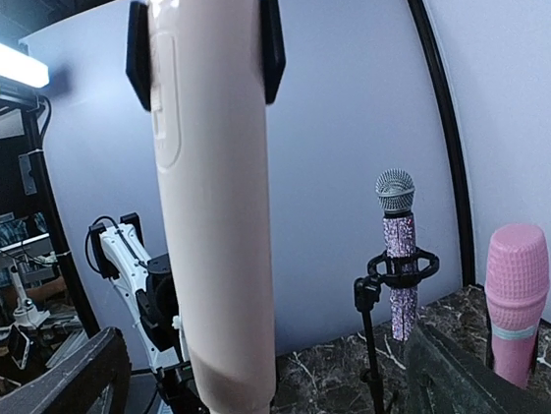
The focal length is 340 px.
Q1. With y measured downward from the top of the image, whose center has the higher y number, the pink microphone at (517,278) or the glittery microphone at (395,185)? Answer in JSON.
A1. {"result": "the pink microphone"}

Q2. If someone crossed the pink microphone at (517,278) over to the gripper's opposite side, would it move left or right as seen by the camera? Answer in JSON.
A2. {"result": "left"}

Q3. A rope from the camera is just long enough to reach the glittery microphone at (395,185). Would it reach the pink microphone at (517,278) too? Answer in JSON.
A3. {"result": "yes"}

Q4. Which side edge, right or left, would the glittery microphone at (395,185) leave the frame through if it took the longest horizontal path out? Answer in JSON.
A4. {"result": "left"}

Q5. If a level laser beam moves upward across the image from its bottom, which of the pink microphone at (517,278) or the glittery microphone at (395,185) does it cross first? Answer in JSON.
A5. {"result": "the pink microphone"}

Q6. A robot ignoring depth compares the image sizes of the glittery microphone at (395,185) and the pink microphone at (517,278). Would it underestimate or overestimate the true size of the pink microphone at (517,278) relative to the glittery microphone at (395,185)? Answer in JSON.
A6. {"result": "overestimate"}

